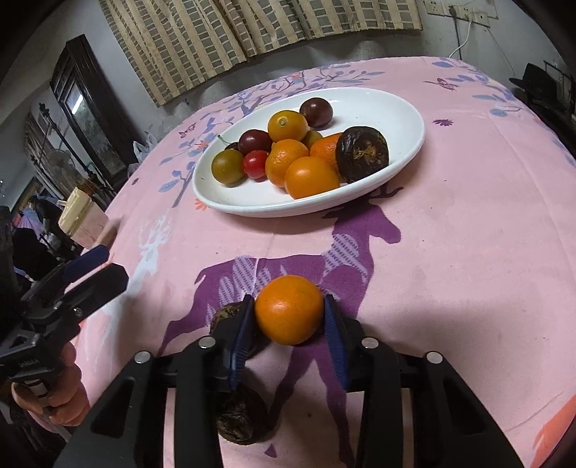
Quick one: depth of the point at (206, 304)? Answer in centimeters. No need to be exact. From the lens, the point at (206, 304) is about 16 centimeters away.
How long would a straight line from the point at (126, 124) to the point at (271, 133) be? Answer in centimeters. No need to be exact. In the real scene, the point at (126, 124) and the point at (271, 133) are separated by 168 centimeters, point to point.
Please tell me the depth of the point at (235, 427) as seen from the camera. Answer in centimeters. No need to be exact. The distance between the lens and the point at (235, 427) is 8 centimeters.
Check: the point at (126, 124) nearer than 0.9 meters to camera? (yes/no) no
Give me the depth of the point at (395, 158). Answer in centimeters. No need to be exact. The point at (395, 158) has a depth from the camera of 17 centimeters.
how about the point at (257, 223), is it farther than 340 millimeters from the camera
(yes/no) no
